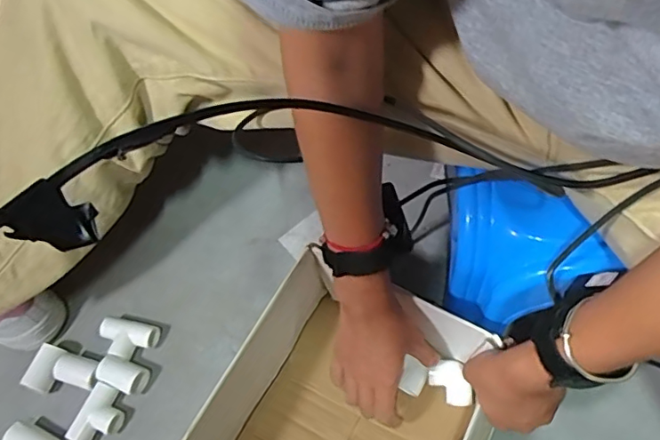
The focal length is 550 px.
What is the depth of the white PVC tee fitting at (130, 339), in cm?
62.4
